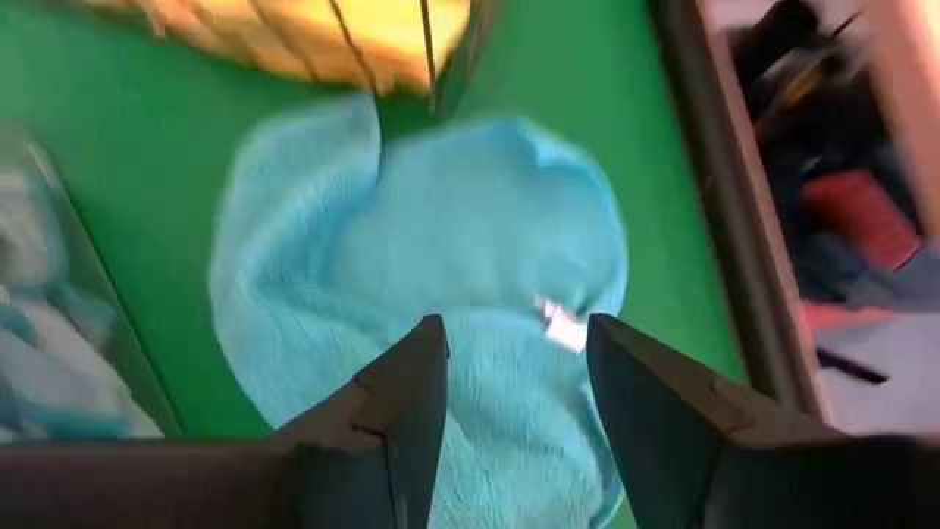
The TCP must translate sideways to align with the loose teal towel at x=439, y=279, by 1 inch left.
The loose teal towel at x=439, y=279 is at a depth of 9 inches.
